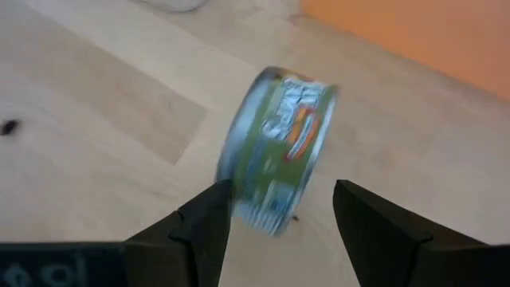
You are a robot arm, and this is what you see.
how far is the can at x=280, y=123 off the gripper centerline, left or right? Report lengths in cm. left: 0.1
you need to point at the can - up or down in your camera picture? up
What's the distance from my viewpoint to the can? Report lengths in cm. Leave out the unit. 10.0
